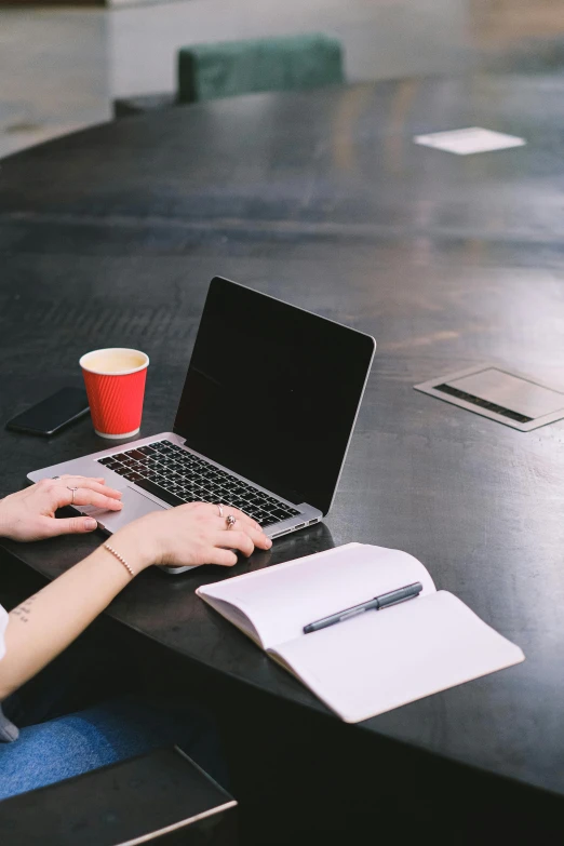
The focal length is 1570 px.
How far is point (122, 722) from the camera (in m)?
1.589
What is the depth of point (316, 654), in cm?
141.7
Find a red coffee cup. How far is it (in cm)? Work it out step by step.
Pixel: (116, 389)
Edge pixels: (113, 347), (117, 438)
Size in the image = sqrt((117 - 113)**2 + (438 - 347)**2) = 91 px
Physical size ~ 10.5 cm
Depth = focal length * physical size / size in the image = 1570 * 10.5 / 91 = 181.2 cm
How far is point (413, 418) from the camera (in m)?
1.911
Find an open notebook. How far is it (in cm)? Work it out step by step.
Pixel: (368, 638)
Edge pixels: (197, 592), (521, 660)
Size in the image = sqrt((521 - 197)**2 + (660 - 592)**2) = 331 px
Physical size ~ 30.5 cm
Depth = focal length * physical size / size in the image = 1570 * 30.5 / 331 = 144.7 cm
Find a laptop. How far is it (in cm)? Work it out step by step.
Pixel: (245, 419)
Edge pixels: (99, 526), (368, 335)
Size in the image = sqrt((368 - 99)**2 + (526 - 335)**2) = 330 px
Physical size ~ 35.4 cm
Depth = focal length * physical size / size in the image = 1570 * 35.4 / 330 = 168.4 cm
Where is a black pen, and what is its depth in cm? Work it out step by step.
Pixel: (367, 606)
Edge pixels: (304, 630), (421, 586)
Size in the image = sqrt((421 - 304)**2 + (630 - 586)**2) = 125 px
Physical size ~ 11.9 cm
Depth = focal length * physical size / size in the image = 1570 * 11.9 / 125 = 149.5 cm
